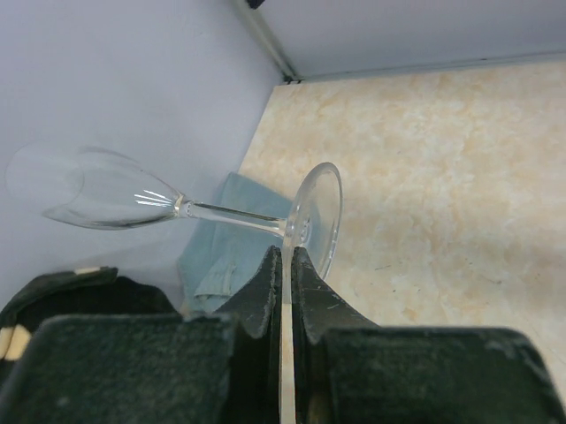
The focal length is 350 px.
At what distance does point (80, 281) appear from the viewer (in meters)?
0.483

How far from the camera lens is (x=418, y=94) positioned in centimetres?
61.5

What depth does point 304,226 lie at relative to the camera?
0.533ft

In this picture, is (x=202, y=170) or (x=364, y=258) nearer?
(x=364, y=258)

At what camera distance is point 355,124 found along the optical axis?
0.658 meters

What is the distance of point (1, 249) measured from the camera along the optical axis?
0.458 metres

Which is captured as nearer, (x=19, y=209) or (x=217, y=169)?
(x=19, y=209)

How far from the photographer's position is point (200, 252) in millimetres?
678

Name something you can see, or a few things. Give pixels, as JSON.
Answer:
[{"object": "clear wine glass", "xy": [314, 216]}]

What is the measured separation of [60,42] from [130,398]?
1.951ft

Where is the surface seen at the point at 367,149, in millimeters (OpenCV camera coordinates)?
(144, -113, 621)

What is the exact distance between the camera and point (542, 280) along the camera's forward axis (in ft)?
1.368

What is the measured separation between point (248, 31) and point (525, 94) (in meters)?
0.542

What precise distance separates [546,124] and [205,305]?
1.989ft

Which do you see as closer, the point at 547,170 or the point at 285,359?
the point at 285,359

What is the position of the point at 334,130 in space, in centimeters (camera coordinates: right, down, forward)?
(9.3, -16.1, 67.8)

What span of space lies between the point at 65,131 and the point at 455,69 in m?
0.638

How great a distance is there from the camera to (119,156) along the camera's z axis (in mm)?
562
